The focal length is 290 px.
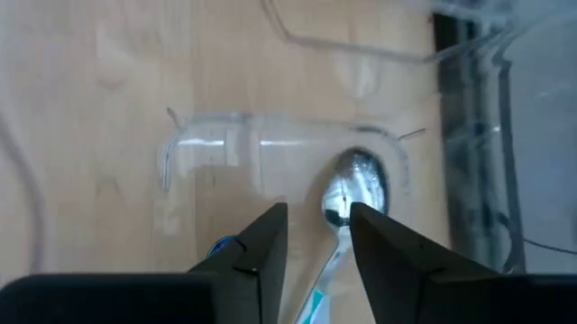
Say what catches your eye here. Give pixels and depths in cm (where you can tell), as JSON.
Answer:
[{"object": "clear plastic container", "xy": [270, 154]}, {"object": "metal spoon", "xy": [354, 191], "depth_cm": 17.3}]

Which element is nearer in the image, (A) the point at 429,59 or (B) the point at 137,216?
(B) the point at 137,216

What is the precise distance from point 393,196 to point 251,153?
0.091 metres

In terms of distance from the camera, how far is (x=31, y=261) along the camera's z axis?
12.9 cm

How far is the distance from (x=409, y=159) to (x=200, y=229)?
133 millimetres

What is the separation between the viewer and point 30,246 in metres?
0.130

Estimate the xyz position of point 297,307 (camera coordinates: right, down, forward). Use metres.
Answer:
(0.004, 0.078, 0.158)

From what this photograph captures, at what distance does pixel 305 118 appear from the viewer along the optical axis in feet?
0.559

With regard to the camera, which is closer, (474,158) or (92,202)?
(92,202)

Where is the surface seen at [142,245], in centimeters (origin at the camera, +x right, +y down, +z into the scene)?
(-7.2, 4.0, 14.2)

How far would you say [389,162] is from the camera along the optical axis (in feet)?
0.597

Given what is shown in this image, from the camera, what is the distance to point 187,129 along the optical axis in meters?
0.152

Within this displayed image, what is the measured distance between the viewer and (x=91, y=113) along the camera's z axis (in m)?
0.141

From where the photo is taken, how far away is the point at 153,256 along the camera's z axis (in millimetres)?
143

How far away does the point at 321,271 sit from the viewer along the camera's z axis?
164mm

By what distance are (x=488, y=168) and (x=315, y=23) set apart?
154mm

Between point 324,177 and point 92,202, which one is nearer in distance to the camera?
point 92,202

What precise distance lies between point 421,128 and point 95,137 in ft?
0.619
